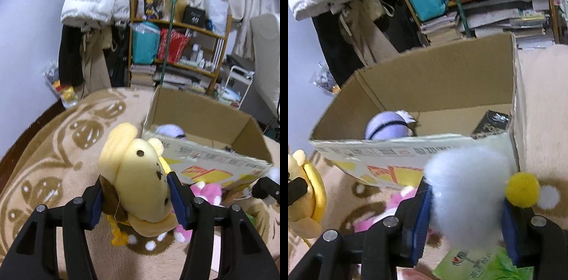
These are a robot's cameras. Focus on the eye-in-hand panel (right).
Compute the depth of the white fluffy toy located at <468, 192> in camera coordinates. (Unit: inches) 3.5in
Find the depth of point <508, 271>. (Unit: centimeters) 13.2cm
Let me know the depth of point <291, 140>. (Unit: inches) 40.1in
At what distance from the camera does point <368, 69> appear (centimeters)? 29.8cm
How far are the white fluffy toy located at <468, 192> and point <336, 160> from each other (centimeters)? 20.4cm
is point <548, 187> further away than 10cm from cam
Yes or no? yes
